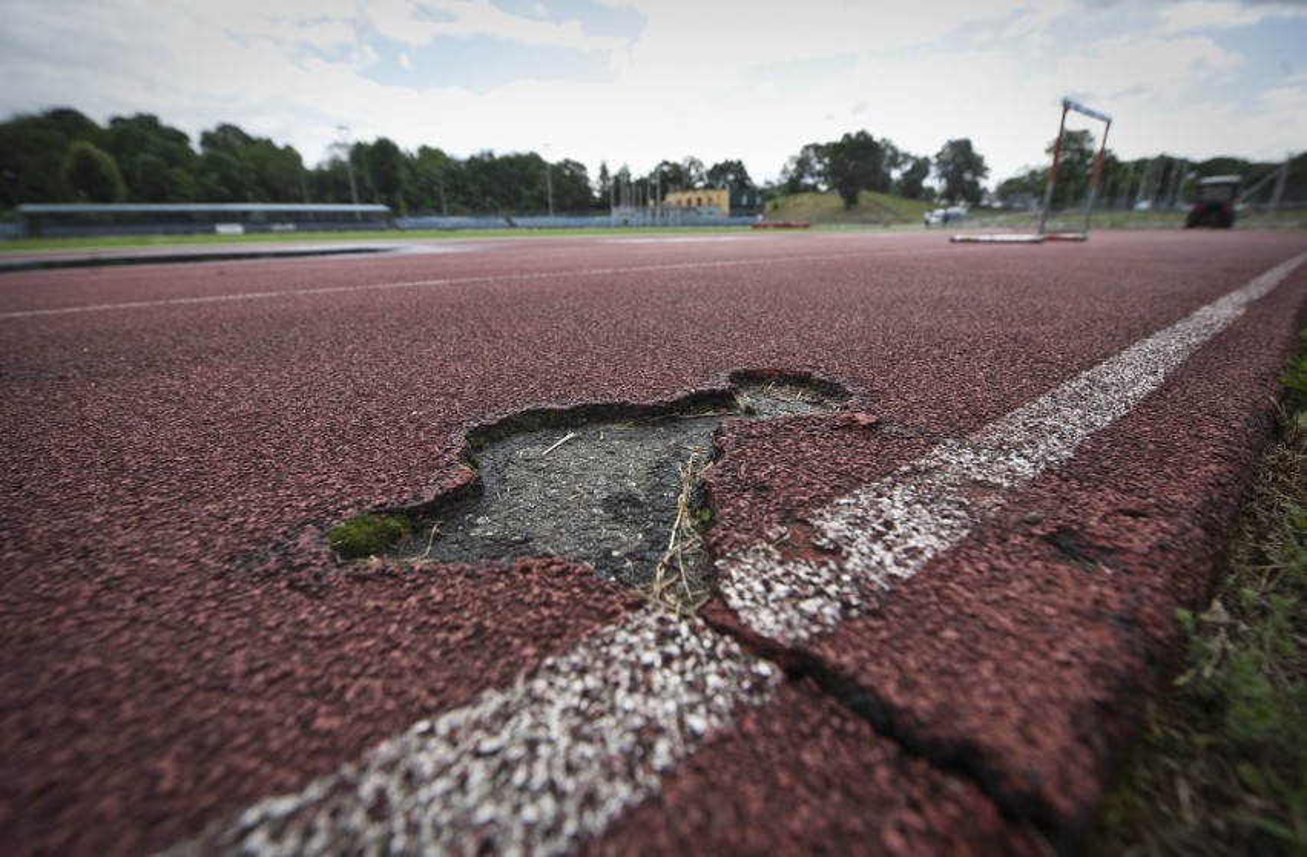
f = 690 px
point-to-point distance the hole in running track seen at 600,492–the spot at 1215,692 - 35 centimetres
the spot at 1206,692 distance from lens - 37 centimetres
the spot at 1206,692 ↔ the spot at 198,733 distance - 54 centimetres
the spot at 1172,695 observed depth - 37 centimetres
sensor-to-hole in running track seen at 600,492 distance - 41 centimetres
